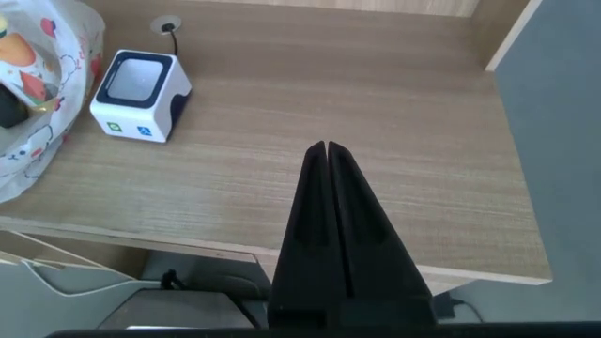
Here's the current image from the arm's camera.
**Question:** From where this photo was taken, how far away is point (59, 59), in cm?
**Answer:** 46.2 centimetres from the camera.

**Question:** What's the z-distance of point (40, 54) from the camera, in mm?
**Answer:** 436 millimetres or so.

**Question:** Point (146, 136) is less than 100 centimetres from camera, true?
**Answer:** yes

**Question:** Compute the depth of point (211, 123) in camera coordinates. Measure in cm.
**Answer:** Somewhere near 46.2 centimetres.

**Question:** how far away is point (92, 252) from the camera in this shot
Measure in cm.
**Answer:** About 82.6 centimetres from the camera.

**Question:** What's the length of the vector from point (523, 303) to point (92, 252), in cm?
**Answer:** Around 129.7 centimetres, point to point.

